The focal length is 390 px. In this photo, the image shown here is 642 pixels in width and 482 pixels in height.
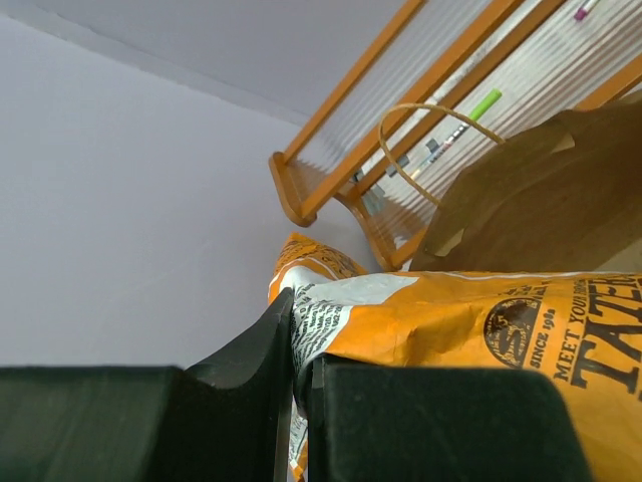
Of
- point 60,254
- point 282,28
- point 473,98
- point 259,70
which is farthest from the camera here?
point 259,70

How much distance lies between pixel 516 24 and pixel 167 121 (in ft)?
1.449

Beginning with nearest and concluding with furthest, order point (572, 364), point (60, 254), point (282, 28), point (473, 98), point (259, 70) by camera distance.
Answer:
1. point (572, 364)
2. point (60, 254)
3. point (473, 98)
4. point (282, 28)
5. point (259, 70)

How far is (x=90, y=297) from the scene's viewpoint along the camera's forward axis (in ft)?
1.161

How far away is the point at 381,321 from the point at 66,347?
0.333 m

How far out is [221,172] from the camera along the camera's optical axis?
1.797 feet

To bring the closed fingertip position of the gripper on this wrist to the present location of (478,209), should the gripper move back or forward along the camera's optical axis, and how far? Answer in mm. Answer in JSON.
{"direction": "forward", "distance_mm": 216}

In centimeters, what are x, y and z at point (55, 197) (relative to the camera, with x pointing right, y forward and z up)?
(-26.2, 37.9, 4.8)

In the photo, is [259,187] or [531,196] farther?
[259,187]

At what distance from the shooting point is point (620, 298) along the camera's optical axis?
0.257 ft

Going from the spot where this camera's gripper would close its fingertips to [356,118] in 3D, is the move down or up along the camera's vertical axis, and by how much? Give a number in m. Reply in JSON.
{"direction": "up", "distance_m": 0.148}

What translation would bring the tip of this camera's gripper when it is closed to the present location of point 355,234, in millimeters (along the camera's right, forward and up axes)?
(61, 542, 39)

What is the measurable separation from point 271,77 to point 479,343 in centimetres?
64.8

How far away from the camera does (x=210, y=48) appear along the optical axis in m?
0.577

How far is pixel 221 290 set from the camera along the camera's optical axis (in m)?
0.449

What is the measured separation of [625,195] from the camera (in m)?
0.395

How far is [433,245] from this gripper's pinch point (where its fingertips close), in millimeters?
235

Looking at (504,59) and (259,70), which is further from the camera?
(259,70)

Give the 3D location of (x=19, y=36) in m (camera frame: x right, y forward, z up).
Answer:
(-0.354, 0.452, 0.243)

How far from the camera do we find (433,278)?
11.1 centimetres

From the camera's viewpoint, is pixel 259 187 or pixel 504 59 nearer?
pixel 504 59

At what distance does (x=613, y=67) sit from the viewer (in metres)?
0.353

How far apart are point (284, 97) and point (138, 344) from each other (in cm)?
49.0

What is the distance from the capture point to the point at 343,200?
0.519 m

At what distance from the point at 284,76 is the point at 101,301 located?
461 mm

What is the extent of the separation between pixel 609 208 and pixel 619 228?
4.2cm

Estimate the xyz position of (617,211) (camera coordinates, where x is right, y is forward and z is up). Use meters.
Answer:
(0.310, 0.411, 0.037)
